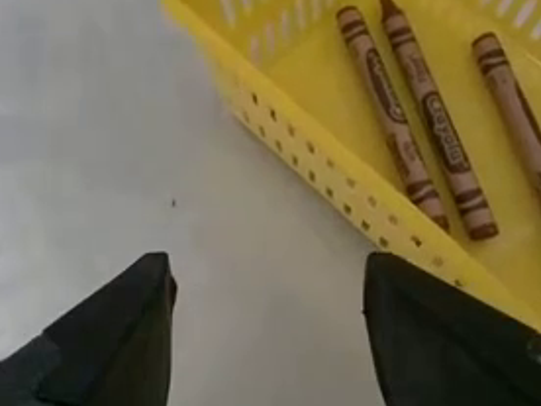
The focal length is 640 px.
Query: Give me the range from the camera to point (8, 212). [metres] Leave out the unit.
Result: 0.195
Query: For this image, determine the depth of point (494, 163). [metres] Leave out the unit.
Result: 0.206
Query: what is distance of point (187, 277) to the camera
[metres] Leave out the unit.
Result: 0.190
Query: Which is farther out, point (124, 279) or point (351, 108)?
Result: point (351, 108)
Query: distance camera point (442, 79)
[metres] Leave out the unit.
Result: 0.218
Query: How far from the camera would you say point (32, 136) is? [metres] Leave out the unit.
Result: 0.207
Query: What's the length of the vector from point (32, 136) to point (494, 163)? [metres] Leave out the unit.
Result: 0.151
